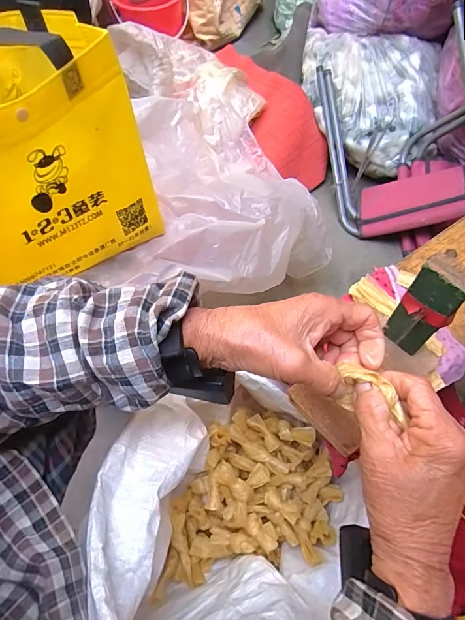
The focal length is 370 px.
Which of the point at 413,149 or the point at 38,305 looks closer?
the point at 38,305

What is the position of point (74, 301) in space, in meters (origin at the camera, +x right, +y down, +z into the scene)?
(-0.105, -0.005, 0.248)

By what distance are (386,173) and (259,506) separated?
861 millimetres

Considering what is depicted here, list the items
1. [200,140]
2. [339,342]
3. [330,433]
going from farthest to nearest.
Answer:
[200,140], [330,433], [339,342]

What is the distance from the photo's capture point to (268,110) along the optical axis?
98.8 cm

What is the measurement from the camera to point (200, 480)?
0.438 metres

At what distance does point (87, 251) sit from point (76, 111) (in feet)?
0.565

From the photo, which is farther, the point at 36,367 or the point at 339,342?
the point at 339,342

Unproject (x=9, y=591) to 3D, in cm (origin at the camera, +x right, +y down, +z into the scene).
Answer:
(-16.9, 21.3, 28.1)

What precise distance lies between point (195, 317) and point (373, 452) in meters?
0.144

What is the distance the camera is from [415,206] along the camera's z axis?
0.835 m

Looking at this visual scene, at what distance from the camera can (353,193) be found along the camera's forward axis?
98.8 centimetres

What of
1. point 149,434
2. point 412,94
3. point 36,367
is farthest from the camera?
point 412,94

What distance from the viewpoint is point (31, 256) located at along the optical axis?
1.427 feet

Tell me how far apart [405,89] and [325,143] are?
21.2 cm

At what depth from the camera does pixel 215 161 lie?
0.807 metres

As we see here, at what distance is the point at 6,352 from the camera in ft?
0.783

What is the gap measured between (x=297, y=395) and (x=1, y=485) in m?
0.258

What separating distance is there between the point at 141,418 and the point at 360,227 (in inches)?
28.38

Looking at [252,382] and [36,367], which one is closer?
[36,367]

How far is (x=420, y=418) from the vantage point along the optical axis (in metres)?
0.233

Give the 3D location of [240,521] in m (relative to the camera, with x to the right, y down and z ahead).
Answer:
(0.008, 0.236, 0.414)

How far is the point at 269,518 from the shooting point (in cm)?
41.7
